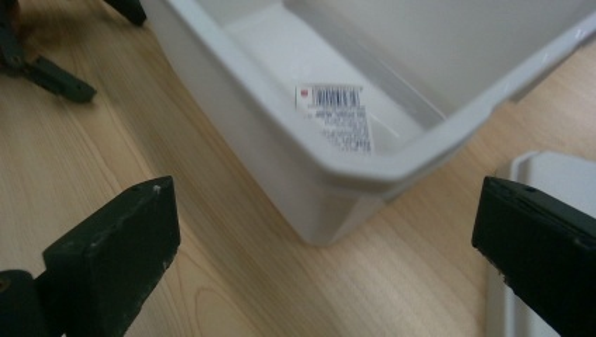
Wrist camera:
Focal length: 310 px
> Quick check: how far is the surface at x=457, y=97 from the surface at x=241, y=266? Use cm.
20.6 cm
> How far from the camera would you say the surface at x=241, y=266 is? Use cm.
19.3 cm
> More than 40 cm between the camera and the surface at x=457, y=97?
No
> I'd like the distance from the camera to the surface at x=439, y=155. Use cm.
12.0 cm
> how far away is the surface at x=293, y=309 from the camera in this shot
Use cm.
18.3 cm
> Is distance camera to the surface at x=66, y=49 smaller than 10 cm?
No
